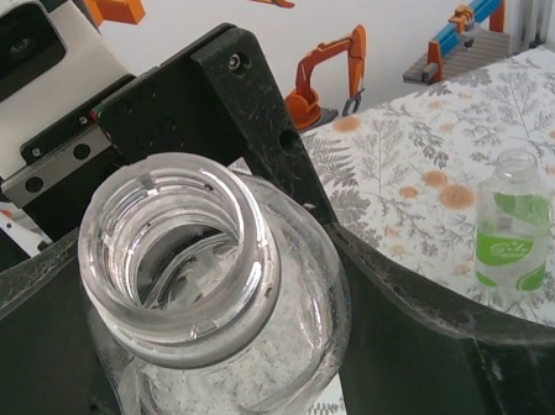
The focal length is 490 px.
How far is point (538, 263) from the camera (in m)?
0.419
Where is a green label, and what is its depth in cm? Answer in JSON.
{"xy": [496, 251], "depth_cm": 42.5}
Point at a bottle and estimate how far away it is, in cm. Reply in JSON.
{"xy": [235, 336], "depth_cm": 9.0}
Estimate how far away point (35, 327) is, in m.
0.086
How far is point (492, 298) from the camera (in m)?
0.474
